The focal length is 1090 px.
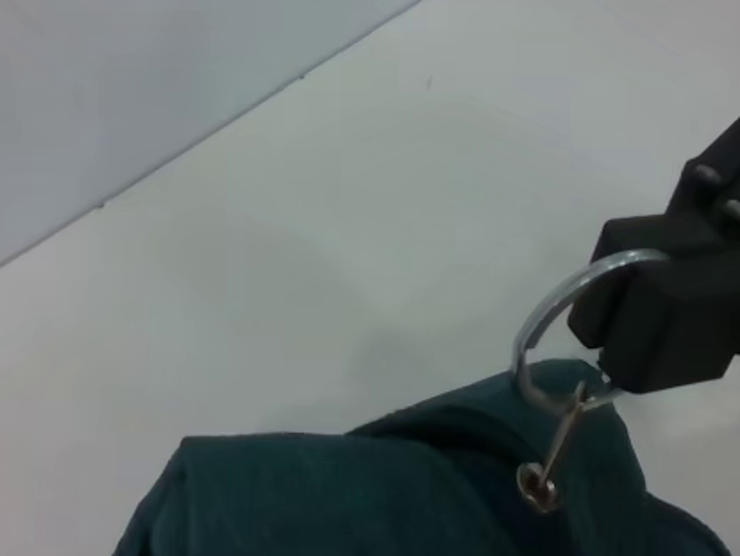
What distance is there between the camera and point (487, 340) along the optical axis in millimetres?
460

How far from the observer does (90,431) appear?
416mm

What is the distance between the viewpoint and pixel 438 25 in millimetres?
585

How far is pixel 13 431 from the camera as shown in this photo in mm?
413

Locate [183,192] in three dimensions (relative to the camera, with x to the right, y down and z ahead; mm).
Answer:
(-86, -39, 496)

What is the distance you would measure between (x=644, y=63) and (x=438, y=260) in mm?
181

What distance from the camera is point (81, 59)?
43.1 cm

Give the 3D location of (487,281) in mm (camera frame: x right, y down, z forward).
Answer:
(51, 2, 480)

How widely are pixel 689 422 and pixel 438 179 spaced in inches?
6.25

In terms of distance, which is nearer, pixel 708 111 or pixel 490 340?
pixel 490 340

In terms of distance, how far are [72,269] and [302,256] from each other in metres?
0.099

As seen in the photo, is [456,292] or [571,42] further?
[571,42]

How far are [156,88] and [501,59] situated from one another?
0.623 feet

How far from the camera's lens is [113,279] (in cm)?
46.2

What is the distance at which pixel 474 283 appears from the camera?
0.479m

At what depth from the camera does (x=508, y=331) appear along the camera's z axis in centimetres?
46.3
